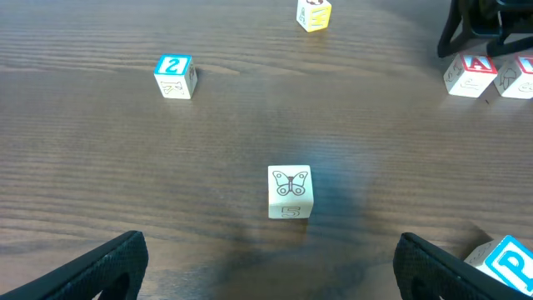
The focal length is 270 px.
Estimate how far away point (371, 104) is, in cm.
26.9
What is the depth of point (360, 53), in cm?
31.4
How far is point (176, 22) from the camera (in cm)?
35.2
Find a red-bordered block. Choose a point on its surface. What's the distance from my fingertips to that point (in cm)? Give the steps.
Where the fingertips would meet: at (266, 246), depth ≈ 9.5 cm
Red-bordered block: at (519, 75), depth ≈ 25.4 cm
Forward = object depth − fingertip depth = 25.4 − 9.5 = 15.9 cm
Right of the fingertips ≈ 23.8 cm
Down from the fingertips ≈ -10.5 cm
Total distance = √(forward² + right² + down²) = √(15.9² + 23.8² + (-10.5)²) = 30.5 cm
